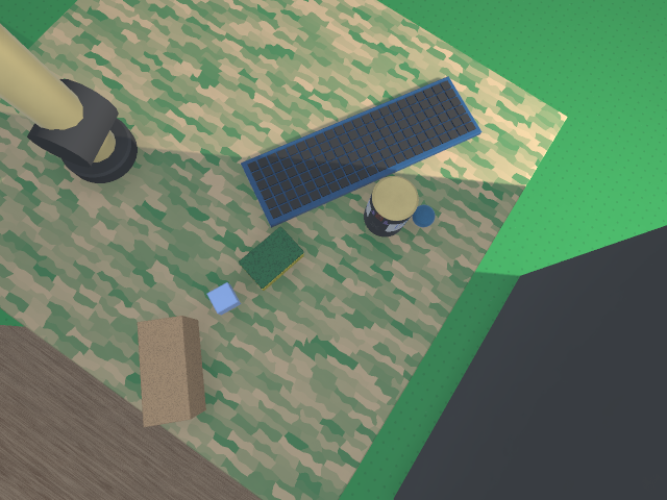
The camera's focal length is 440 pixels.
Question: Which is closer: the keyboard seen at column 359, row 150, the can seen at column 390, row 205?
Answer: the can

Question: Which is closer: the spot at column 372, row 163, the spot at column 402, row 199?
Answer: the spot at column 402, row 199

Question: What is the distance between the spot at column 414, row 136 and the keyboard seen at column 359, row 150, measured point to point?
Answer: roughly 10.7 centimeters

